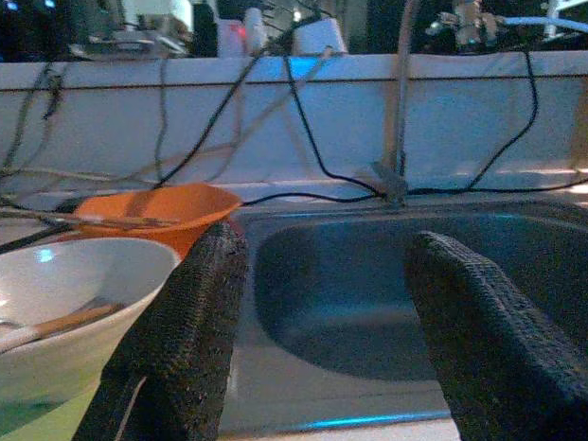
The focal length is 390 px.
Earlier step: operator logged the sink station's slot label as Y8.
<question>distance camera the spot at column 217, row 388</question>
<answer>It's roughly 0.074 m from the lens.</answer>
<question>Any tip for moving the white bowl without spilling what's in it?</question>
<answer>Keep it level, lift slowly</answer>
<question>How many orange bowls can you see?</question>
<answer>There is one orange bowl.</answer>
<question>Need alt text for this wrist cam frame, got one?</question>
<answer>Two dark textured gripper fingers in front of a sink, with bowls to the left and loose cables behind.</answer>
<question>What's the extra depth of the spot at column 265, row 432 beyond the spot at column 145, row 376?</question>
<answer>Just about 0.159 m.</answer>
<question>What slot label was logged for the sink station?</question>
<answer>Y8</answer>
